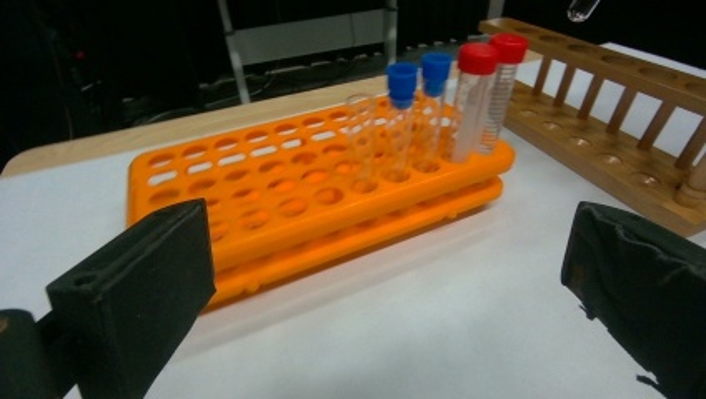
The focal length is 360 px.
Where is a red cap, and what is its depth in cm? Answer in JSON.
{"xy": [478, 54], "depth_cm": 18.6}
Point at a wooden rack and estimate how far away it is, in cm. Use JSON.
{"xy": [655, 180], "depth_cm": 26.8}
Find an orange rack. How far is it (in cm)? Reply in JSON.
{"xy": [270, 170], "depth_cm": 24.3}
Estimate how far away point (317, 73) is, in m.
2.124
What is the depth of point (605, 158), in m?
0.292
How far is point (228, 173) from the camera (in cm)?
23.6
